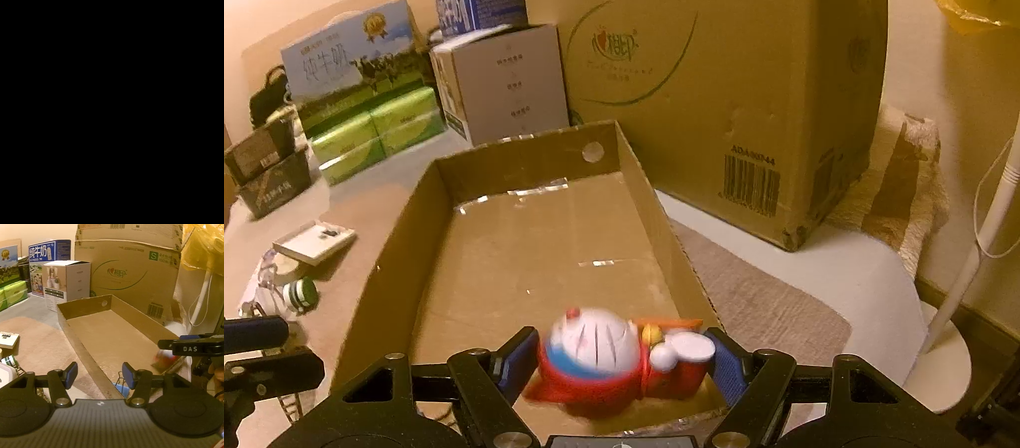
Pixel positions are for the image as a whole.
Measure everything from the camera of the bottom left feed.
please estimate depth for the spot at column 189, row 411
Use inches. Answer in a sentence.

The distance from the camera to the spot at column 189, row 411 is 1.9 in.

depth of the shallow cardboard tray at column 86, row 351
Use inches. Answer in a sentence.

The distance between the lens and the shallow cardboard tray at column 86, row 351 is 8.8 in.

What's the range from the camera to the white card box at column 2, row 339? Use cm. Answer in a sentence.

The z-distance from the camera to the white card box at column 2, row 339 is 25.8 cm.

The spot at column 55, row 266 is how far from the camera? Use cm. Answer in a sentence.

From the viewpoint of this photo, the spot at column 55, row 266 is 34.0 cm away.

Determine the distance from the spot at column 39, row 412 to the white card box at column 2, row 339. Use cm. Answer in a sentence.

The direct distance between the spot at column 39, row 412 and the white card box at column 2, row 339 works out to 34.0 cm.

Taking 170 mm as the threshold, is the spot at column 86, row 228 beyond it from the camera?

yes

